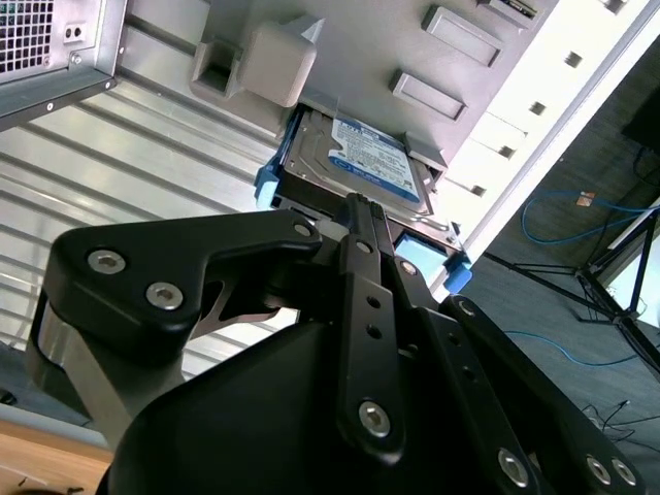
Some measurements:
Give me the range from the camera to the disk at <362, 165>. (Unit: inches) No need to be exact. 9 in
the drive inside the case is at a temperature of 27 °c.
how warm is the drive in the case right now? the drive is at 27 °c.
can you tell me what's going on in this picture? a black robotic gripper is reaching into an open metal computer case, close to a drive held between blue plastic pieces.
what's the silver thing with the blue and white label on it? it's a hard drive.
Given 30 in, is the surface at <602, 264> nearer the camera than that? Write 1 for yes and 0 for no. 0
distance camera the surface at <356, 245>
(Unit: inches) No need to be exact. 5 in
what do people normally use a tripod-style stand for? it's normally used to hold something up steadily off the floor.
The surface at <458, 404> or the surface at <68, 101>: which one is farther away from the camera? the surface at <68, 101>
